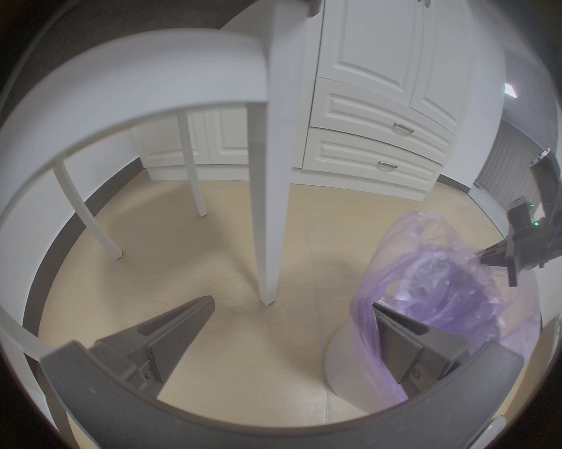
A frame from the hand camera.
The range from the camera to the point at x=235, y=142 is five hundred forty-five millimetres.
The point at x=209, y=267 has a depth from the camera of three hundred sixty-two millimetres.
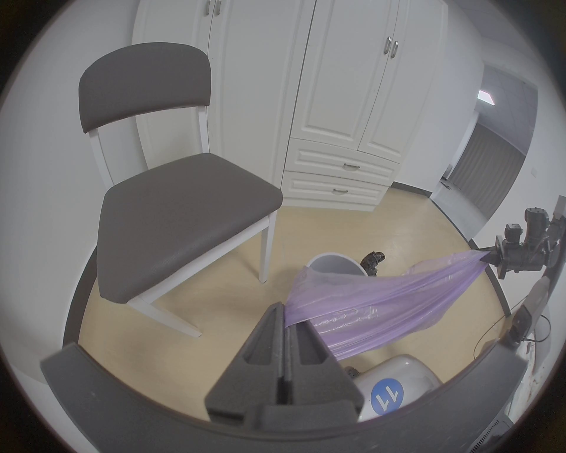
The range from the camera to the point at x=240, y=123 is six hundred ten millimetres.
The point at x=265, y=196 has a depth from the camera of three hundred twenty millimetres.
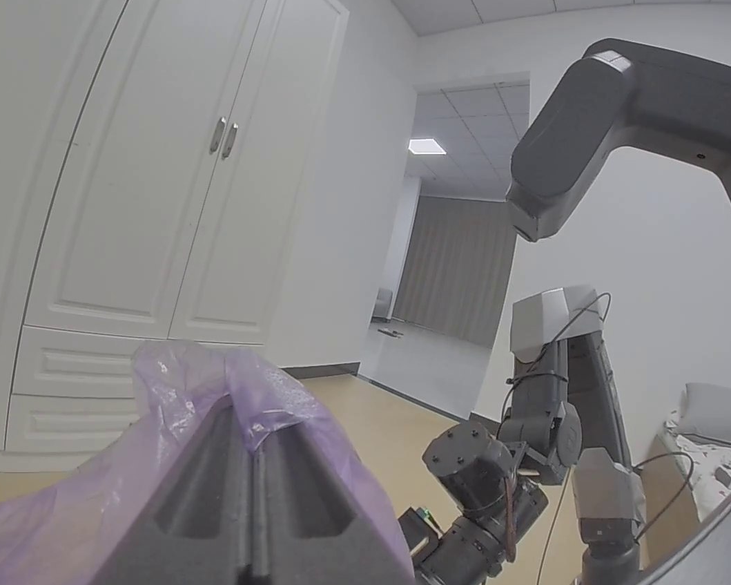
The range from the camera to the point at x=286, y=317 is two thousand one hundred thirty-one millimetres.
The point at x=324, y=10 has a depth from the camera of one thousand seventy-nine millimetres.
